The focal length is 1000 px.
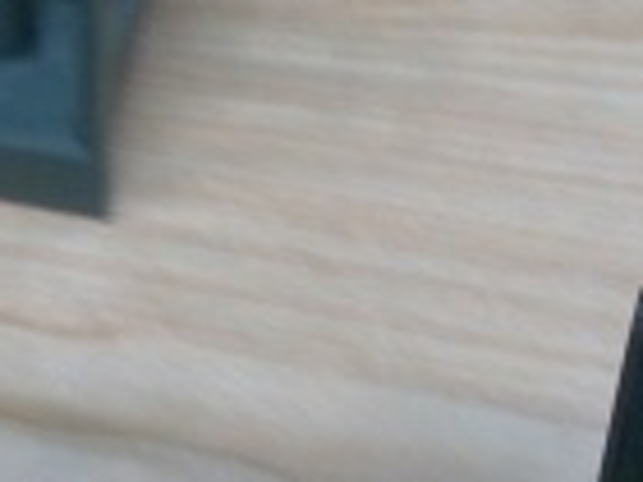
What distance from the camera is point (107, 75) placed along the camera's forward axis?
0.152 m

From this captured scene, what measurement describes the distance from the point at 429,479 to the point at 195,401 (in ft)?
0.105

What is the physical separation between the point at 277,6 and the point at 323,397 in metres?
0.088

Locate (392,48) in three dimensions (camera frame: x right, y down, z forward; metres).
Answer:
(0.012, -0.035, 0.192)

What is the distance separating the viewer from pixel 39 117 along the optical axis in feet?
0.489

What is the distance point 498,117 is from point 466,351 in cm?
5.1

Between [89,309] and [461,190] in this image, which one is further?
[461,190]

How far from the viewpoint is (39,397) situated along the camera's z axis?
0.435 ft

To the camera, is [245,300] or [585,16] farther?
[585,16]

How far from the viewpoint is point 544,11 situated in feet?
0.665

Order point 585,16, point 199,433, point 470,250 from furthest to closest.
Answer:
1. point 585,16
2. point 470,250
3. point 199,433

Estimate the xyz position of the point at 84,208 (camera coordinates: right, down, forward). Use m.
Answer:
(-0.037, -0.005, 0.154)

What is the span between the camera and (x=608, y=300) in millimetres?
157

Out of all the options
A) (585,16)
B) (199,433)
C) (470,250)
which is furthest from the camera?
(585,16)

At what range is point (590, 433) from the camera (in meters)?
0.141

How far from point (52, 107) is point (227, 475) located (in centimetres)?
6.2

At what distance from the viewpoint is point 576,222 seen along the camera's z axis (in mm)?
167

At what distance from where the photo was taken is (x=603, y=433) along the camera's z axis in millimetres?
141

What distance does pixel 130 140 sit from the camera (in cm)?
16.8

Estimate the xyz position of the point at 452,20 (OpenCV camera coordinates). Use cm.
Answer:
(2.3, -4.1, 19.9)

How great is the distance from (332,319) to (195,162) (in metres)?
0.038

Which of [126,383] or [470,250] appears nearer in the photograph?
[126,383]
